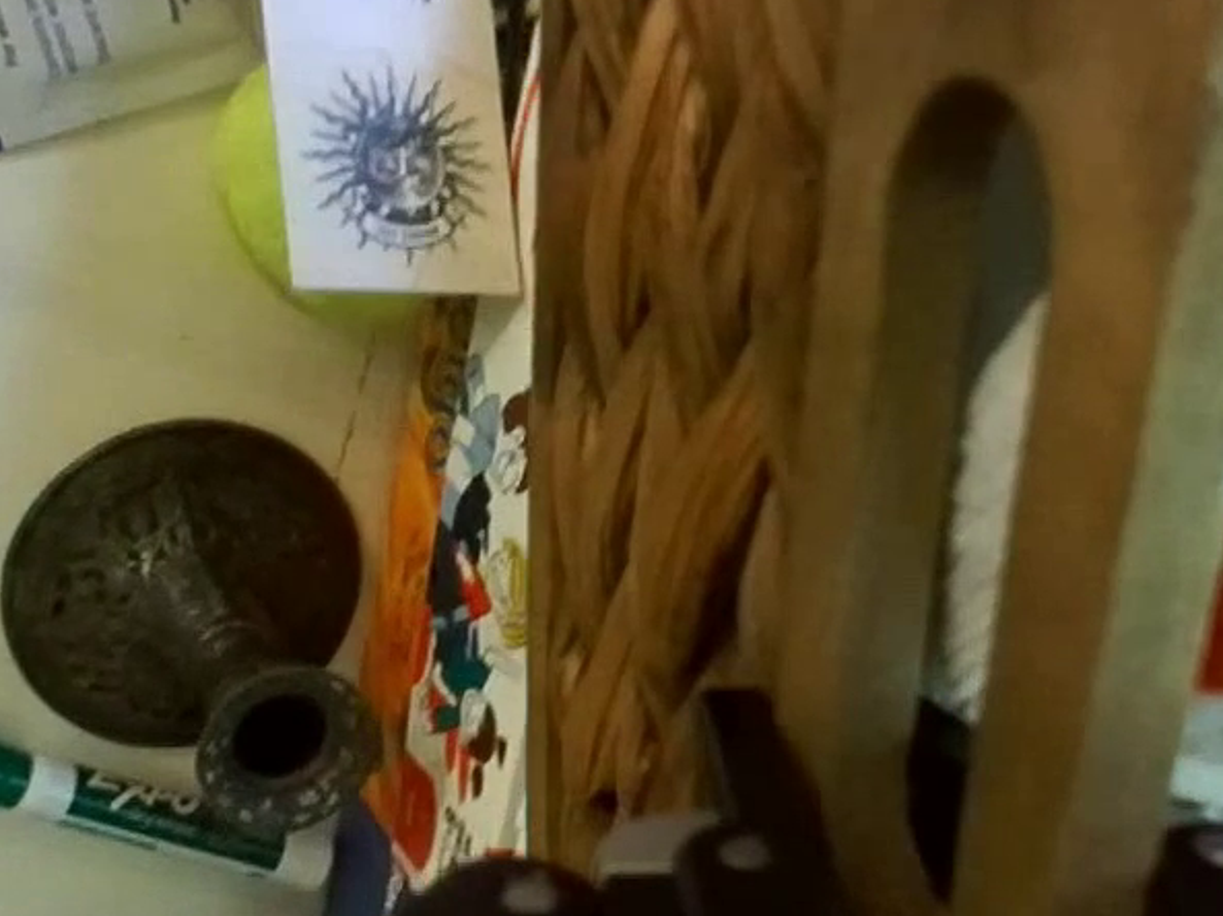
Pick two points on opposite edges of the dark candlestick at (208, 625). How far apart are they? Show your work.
True size ≈ 9.1 cm
Opposite edges: (133, 746), (312, 459)
Size in the image = sqrt((312 - 133)^2 + (746 - 459)^2) = 338 px
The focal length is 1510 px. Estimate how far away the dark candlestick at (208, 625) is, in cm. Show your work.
Distance = focal length * true size / size in the image = 1510 * 9.1 / 338 = 40.7 cm
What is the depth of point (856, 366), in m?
0.13
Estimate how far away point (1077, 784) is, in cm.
10.6
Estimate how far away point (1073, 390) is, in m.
0.10
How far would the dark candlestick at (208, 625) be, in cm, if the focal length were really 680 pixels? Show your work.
Distance = focal length * true size / size in the image = 680 * 9.1 / 338 = 18.3 cm
